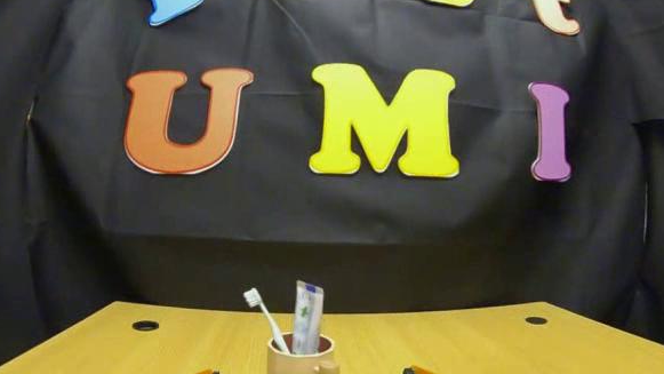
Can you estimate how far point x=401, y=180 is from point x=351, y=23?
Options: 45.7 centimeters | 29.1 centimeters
45.7 centimeters
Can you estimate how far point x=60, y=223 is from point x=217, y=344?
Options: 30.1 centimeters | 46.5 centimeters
46.5 centimeters
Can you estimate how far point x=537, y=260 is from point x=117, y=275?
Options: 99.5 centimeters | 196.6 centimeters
99.5 centimeters
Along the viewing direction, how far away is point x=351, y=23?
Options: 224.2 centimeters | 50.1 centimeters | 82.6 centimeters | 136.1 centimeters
82.6 centimeters
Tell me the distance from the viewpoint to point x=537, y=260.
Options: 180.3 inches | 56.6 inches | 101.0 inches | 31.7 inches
31.7 inches
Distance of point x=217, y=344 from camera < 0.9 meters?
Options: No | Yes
Yes
